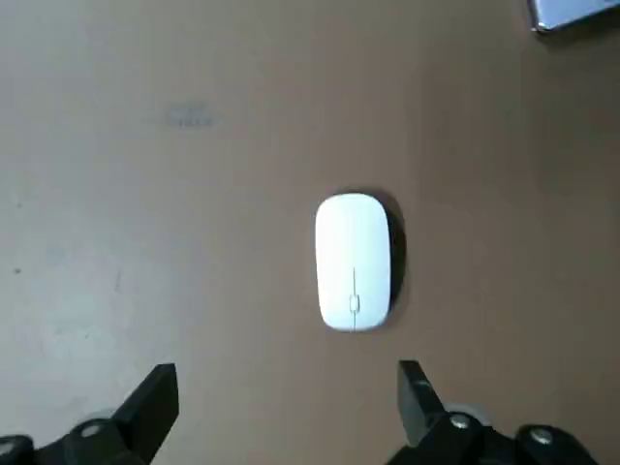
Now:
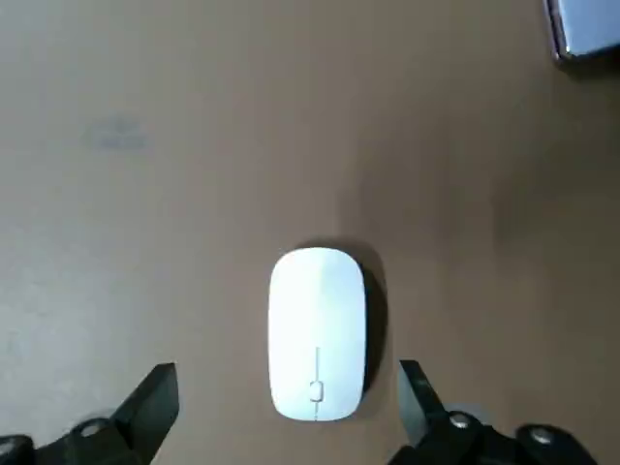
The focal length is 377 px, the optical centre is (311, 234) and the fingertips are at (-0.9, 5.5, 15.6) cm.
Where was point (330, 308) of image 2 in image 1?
[362, 238]
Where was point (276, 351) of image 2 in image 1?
[322, 273]
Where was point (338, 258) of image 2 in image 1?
[366, 201]
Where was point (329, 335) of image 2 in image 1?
[362, 259]
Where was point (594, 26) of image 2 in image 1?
[561, 6]
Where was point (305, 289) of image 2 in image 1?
[343, 225]
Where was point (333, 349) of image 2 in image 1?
[366, 269]
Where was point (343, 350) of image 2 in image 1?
[373, 270]
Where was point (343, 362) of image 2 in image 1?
[373, 279]
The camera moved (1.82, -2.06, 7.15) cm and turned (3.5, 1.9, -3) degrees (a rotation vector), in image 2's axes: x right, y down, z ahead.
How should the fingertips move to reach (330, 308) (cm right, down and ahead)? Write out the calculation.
Match in image 1: (362, 238)
Lens distortion: small
Without the rotation = (362, 238) rotated by (-3.5, -1.9, 3) degrees = (349, 263)
Parallax in y = 263 - 308 = -45 px
Pixels from centre = 263 - 234 = 29 px
Depth = (focal length * move down - pixels from centre * move ahead) / parallax = (377 * (-2.06) - 29 * 7.15) / (-45) = (-776.62 - 207.35) / (-45) = -983.97 / (-45) = 21.9 cm
Right of the camera = (x - centre x) * depth / focal length = (330 - 311) * 21.9 / 377 = 1.1 cm
Down from the camera = (y - centre y) * depth / focal length = (308 - 234) * 21.9 / 377 = 4.3 cm
Offset = (right, down, depth) - fingertips = (1.1, 4.3, 21.9) - (-0.9, 5.5, 15.6) = (2.0, -1.2, 6.3) cm
Is that point where the fingertips would close? no
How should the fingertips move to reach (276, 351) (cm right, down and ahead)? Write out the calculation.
Match in image 1: (322, 273)
Lens distortion: small
Without the rotation = (322, 273) rotated by (-3.5, -1.9, 3) degrees = (307, 297)
Parallax in y = 297 - 351 = -54 px
Pixels from centre = 297 - 234 = 63 px
Depth = (focal length * move down - pixels from centre * move ahead) / parallax = (377 * (-2.06) - 63 * 7.15) / (-54) = (-776.62 - 450.45) / (-54) = -1227.07 / (-54) = 22.7 cm
Right of the camera = (x - centre x) * depth / focal length = (276 - 311) * 22.7 / 377 = -2.1 cm
Down from the camera = (y - centre y) * depth / focal length = (351 - 234) * 22.7 / 377 = 7.0 cm
Offset = (right, down, depth) - fingertips = (-2.1, 7.0, 22.7) - (-0.9, 5.5, 15.6) = (-1.2, 1.5, 7.1) cm
Is that point where the fingertips would close? no
